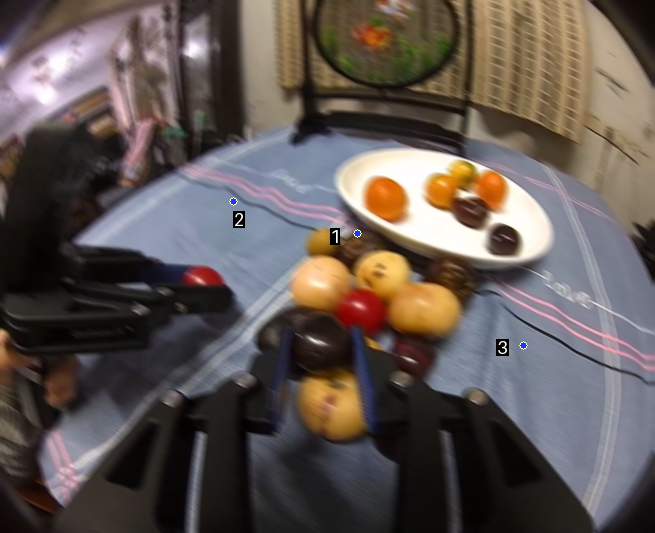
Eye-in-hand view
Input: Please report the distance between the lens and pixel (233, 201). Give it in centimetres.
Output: Pixel (233, 201) is at a depth of 30.1 centimetres.
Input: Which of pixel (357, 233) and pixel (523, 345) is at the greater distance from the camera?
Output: Checking pixel (357, 233) against pixel (523, 345), the farther from the camera turns out to be pixel (357, 233).
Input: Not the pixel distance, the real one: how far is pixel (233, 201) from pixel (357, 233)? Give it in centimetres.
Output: Pixel (233, 201) and pixel (357, 233) are 17.8 centimetres apart.
